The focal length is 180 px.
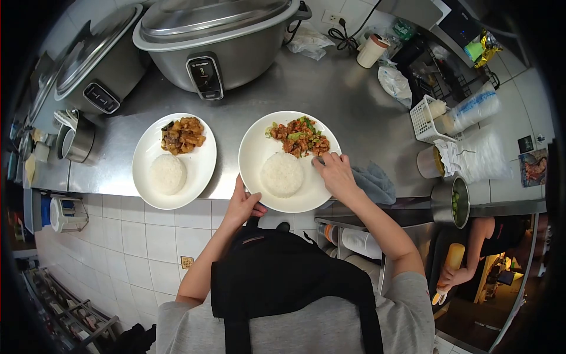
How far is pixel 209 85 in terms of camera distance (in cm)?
36.3

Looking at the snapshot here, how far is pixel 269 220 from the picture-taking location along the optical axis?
1216 millimetres

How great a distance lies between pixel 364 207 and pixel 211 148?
376mm

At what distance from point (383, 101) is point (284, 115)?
454 millimetres

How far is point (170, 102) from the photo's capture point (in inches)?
17.57

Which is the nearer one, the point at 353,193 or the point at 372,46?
the point at 353,193

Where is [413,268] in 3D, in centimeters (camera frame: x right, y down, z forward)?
(26.0, 16.8, 26.3)

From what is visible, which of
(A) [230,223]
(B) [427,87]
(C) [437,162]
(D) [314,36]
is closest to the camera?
(A) [230,223]

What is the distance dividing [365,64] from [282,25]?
40.8 cm

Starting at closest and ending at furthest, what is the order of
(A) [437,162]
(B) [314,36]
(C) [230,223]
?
(C) [230,223]
(A) [437,162]
(B) [314,36]

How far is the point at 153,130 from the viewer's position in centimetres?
38.7

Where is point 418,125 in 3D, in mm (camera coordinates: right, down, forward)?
(519, -225, 525)

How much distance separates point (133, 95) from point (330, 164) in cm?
68.8

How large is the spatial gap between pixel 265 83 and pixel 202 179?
1.199 feet

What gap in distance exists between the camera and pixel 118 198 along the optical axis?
1.081 meters

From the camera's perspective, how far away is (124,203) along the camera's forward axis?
1081mm

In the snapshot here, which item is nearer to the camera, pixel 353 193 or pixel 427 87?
pixel 353 193

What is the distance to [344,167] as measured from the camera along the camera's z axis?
39.8 centimetres

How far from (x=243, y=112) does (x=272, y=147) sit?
14.5 cm

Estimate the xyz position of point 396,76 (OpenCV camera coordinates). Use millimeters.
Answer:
(449, -427, 516)

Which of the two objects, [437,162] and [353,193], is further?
[437,162]

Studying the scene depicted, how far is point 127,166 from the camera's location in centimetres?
40.2

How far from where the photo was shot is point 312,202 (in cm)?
42.1
